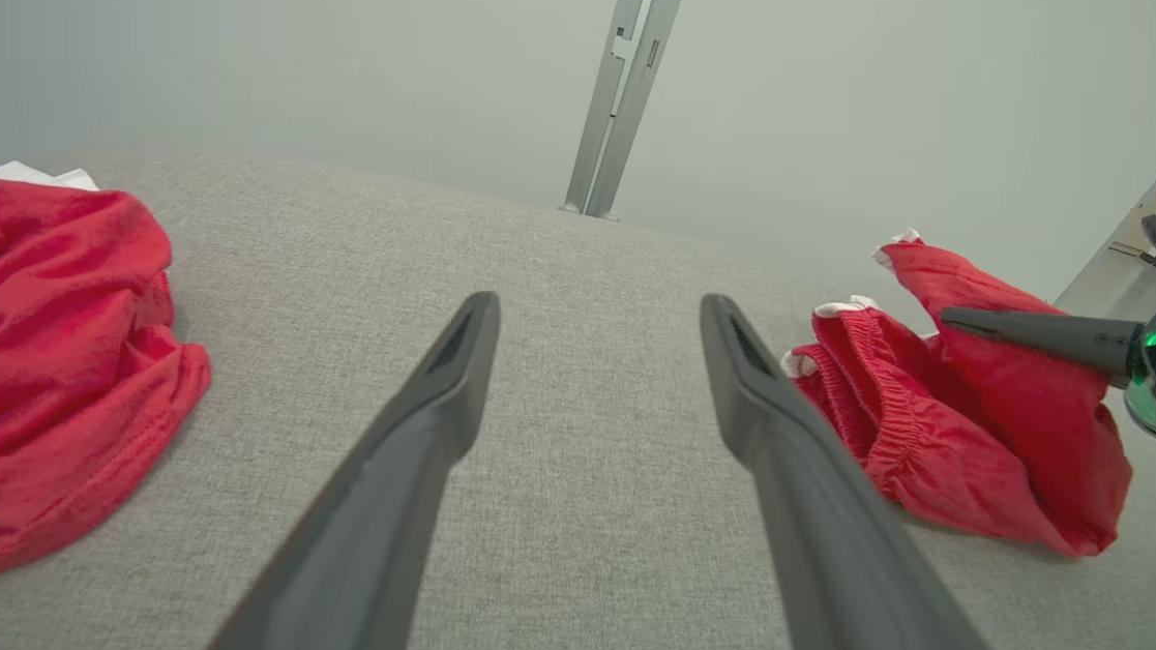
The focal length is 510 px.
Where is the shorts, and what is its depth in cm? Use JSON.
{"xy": [956, 423], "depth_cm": 24.1}
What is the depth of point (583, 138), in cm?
74.7
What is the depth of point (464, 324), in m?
0.096
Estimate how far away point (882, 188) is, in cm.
82.9
